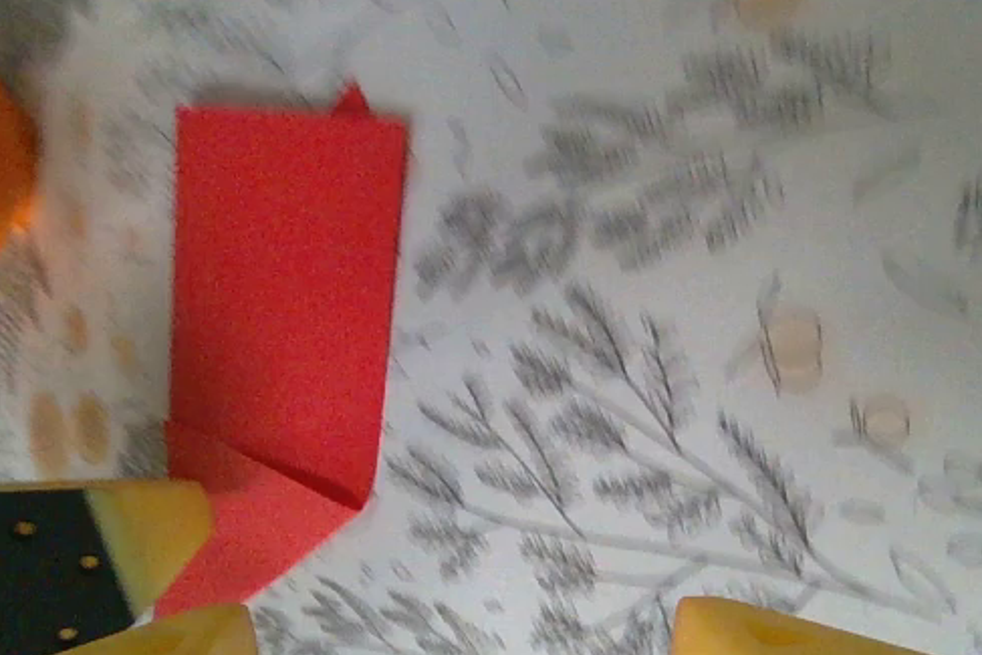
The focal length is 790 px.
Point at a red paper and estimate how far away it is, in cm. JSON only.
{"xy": [285, 194], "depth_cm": 21.7}
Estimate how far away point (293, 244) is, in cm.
21.7
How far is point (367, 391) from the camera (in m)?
0.205
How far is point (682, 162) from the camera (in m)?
0.147
